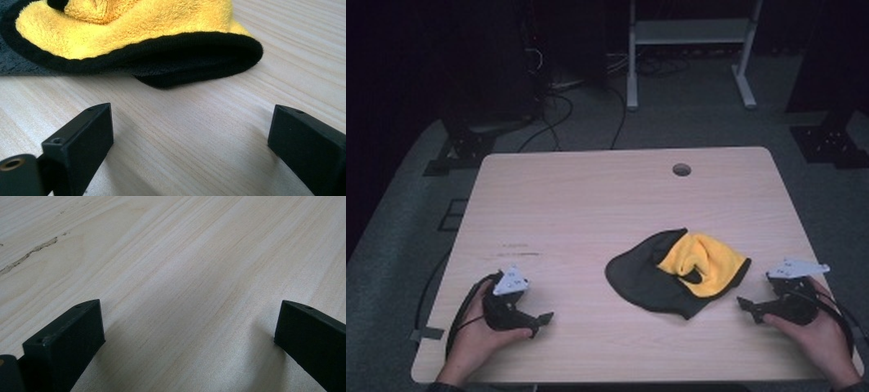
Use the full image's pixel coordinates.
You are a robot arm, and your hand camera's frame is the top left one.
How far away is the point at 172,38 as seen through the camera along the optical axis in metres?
0.099

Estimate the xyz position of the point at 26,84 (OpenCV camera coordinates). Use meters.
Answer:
(-0.097, -0.009, 0.117)

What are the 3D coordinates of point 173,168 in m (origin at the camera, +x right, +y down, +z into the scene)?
(0.000, 0.037, 0.093)

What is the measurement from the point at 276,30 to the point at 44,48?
172mm

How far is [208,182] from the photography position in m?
0.090

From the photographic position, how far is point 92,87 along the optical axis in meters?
0.116

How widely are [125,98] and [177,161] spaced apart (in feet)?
0.163

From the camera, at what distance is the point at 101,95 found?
0.370ft

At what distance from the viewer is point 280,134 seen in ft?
0.255

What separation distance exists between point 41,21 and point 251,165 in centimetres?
16.2

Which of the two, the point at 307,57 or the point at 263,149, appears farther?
the point at 307,57

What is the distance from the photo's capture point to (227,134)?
0.102 metres

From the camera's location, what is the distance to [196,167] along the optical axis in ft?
0.306

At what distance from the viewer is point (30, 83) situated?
0.117 metres

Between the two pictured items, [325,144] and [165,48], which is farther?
[165,48]

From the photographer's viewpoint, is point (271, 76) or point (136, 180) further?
point (271, 76)

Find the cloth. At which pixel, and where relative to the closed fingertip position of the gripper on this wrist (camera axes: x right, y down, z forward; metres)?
(134,28), offset (-0.031, -0.048, -0.007)

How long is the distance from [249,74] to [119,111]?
0.089 m
